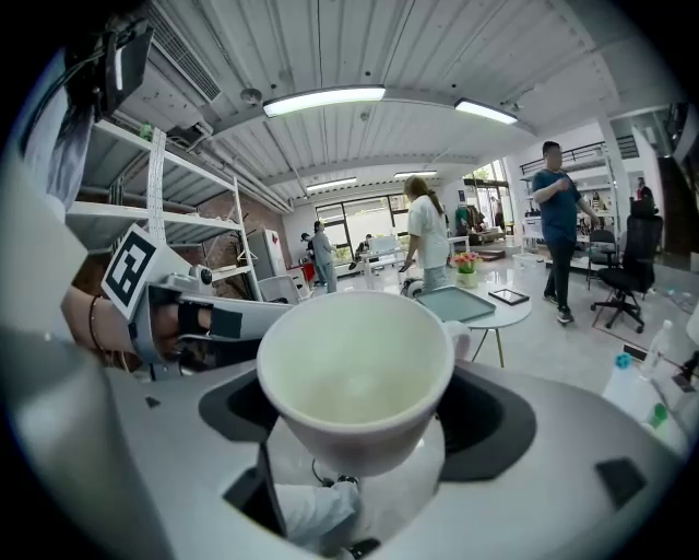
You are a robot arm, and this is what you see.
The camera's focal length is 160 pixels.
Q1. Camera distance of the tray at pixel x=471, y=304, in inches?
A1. 23 inches.

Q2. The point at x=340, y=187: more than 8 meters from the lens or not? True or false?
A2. False.

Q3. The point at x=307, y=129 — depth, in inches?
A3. 77 inches.

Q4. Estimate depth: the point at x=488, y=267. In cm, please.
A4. 304 centimeters.

